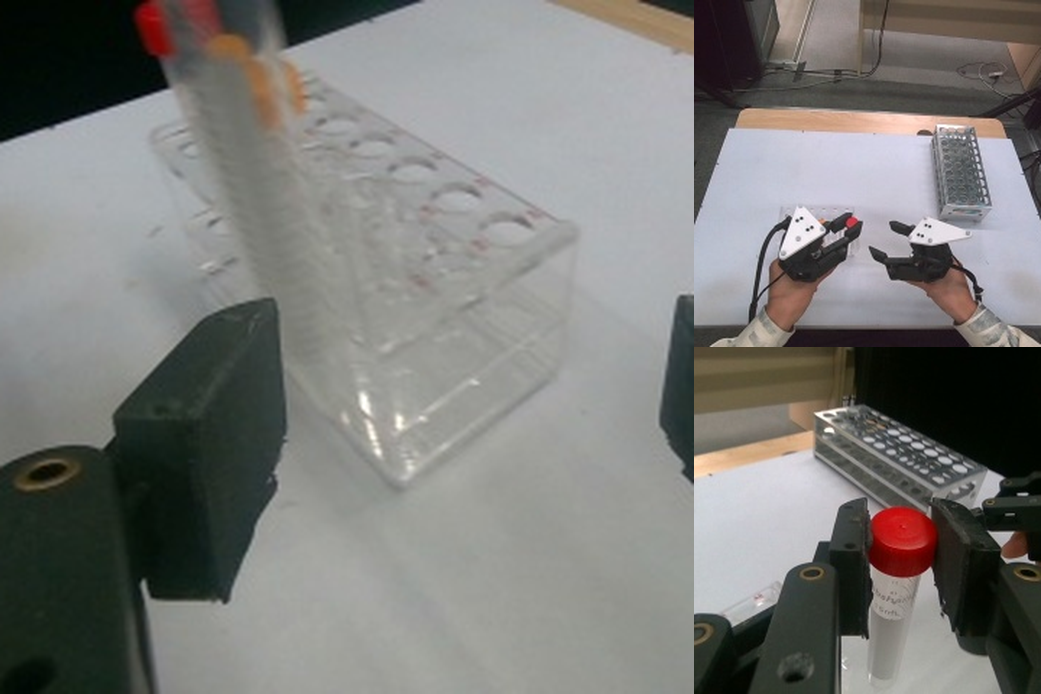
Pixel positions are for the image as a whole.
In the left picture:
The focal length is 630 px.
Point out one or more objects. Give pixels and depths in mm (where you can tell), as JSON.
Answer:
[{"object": "clear rack itself", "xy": [397, 290]}, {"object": "orange-capped tube", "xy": [282, 87], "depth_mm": 172}]

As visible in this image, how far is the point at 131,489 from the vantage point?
74 millimetres

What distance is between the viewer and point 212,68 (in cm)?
17.6

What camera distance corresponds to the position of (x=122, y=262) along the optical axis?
1.073 feet

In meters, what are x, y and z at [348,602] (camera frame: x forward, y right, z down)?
(0.195, 0.001, 0.079)

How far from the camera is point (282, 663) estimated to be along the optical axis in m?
0.19

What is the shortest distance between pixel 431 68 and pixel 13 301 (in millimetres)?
298

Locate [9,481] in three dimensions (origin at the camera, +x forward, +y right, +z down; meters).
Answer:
(0.072, -0.035, 0.014)

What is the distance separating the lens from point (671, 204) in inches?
11.87

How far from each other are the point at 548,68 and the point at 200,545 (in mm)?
430

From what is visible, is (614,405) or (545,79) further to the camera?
(545,79)

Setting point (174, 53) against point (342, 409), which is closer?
point (174, 53)

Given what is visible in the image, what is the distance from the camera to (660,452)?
210 mm

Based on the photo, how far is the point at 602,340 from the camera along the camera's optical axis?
24.9cm

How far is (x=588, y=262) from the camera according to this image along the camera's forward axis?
281 millimetres

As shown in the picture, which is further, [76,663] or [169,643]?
[169,643]

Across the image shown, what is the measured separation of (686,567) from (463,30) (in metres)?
0.42

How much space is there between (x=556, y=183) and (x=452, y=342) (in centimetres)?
15.7
